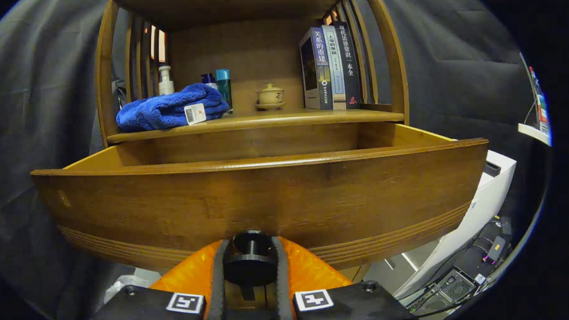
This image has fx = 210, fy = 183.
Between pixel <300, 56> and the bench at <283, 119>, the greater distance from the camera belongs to pixel <300, 56>.
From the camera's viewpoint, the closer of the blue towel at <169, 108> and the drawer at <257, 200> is the drawer.
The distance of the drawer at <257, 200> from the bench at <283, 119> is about 203 millimetres.
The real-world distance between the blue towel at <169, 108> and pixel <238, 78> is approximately 407 millimetres.
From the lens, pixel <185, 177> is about 128 millimetres away.
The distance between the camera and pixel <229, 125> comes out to 310 millimetres.
